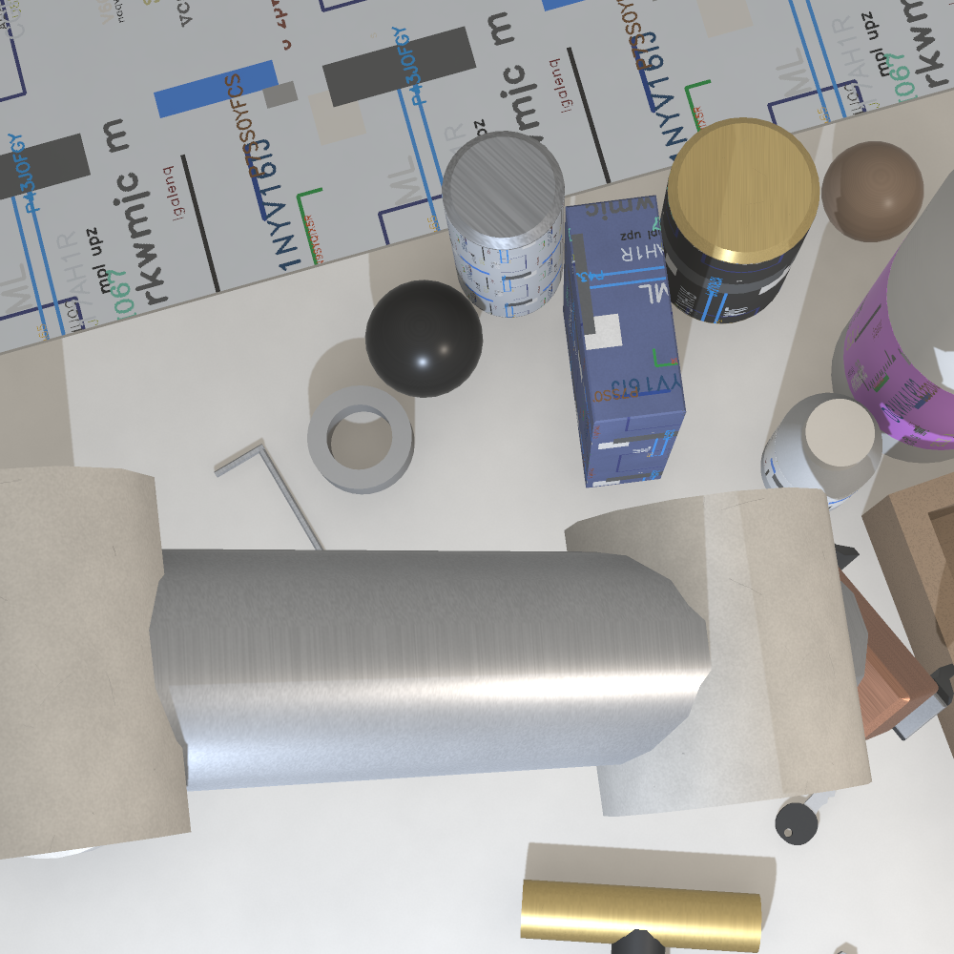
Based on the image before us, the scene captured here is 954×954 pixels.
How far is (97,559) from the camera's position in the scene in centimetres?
45.6

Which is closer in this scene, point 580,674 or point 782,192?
point 580,674

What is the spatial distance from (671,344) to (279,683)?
30.8 centimetres

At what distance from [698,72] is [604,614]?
1151mm

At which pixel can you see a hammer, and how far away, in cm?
(641,917), 86.0 cm

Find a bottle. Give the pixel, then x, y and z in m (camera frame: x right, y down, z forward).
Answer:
(823, 447), at (0.151, -0.013, 0.815)

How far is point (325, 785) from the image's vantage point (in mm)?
901

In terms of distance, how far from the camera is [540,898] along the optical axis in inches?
34.06

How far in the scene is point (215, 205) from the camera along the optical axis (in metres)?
1.610

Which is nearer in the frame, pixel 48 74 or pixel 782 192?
pixel 782 192

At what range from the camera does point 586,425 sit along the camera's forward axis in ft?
2.683

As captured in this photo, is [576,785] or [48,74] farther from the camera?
[48,74]

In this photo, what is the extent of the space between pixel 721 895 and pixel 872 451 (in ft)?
0.712

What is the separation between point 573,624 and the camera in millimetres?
530

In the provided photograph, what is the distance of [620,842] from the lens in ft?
2.926

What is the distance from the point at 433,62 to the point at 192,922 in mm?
930

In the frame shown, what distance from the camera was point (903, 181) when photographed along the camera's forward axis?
88.7cm

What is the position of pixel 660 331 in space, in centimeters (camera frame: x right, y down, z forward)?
(7.3, -5.8, 74.3)

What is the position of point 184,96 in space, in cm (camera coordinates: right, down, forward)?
(-25.4, -33.0, 162.6)
